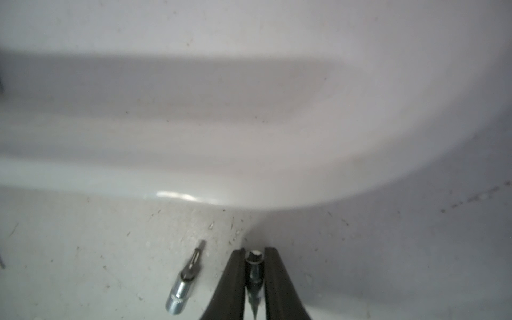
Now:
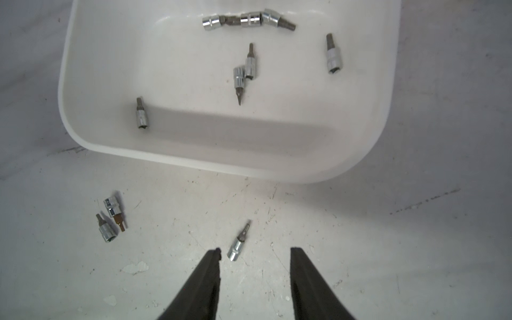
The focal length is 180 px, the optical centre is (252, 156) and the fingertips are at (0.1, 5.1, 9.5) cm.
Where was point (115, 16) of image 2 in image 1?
out of view
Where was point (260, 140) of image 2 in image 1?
[207, 97]
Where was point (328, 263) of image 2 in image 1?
[336, 300]
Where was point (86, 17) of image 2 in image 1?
out of view
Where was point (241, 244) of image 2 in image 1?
[187, 284]
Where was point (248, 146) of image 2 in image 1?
[186, 110]
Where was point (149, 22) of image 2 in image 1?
out of view
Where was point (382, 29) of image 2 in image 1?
out of view
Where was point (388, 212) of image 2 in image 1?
[439, 208]
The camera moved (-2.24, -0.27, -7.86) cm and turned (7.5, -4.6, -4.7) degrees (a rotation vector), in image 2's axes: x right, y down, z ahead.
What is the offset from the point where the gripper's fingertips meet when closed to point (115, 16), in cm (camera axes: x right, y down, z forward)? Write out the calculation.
Same point in image 1: out of view, so can't triangulate
Estimated depth ≈ 17.8 cm
Right of the camera ≈ -13.7 cm
Down from the camera ≈ -12.9 cm
From the fingertips = (right, down, depth) − fingertips = (-13.7, -12.9, 17.8) − (0.1, 5.1, 9.5) = (-13.8, -18.0, 8.3) cm
Is that point where the fingertips would close? no
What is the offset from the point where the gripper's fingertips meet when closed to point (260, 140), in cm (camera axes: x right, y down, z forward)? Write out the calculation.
Same point in image 1: (207, 97)
Lens distortion: small
With the camera's turn undone = (207, 97) rotated by (-7.5, 4.6, 4.7) degrees = (227, 120)
Parallax in x = 227 − 260 = -33 px
Pixels from centre = 227 − 252 = -25 px
Depth = (focal length × move right − pixels from centre × move ahead) / parallax = (180 × (-2.24) − (-25) × (-7.86)) / (-33) = (-403.2 − 196.5) / (-33) = -599.7 / (-33) = 18.2 cm
Right of the camera = (x − centre x) × depth / focal length = (260 − 252) × 18.2 / 180 = 0.8 cm
Down from the camera = (y − centre y) × depth / focal length = (140 − 156) × 18.2 / 180 = -1.6 cm
From the fingertips = (right, down, depth) − fingertips = (0.8, -1.6, 18.2) − (0.1, 5.1, 9.5) = (0.7, -6.7, 8.7) cm
Is that point where the fingertips would close? no
